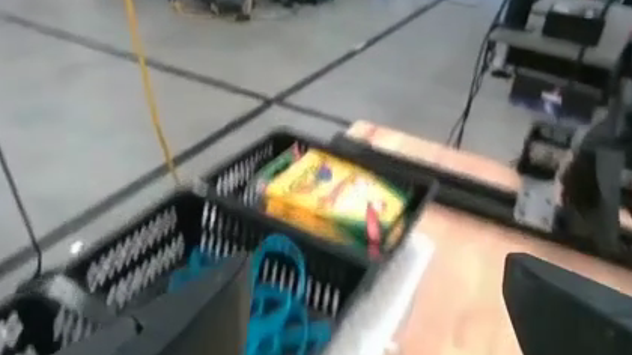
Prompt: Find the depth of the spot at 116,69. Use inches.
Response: Approx. 122.4 in

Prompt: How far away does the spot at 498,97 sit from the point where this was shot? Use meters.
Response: Approx. 3.196 m

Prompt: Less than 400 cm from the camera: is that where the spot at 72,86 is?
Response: Yes

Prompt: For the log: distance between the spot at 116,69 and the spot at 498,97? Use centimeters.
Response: Approx. 247.2 cm

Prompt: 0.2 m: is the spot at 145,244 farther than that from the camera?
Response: Yes

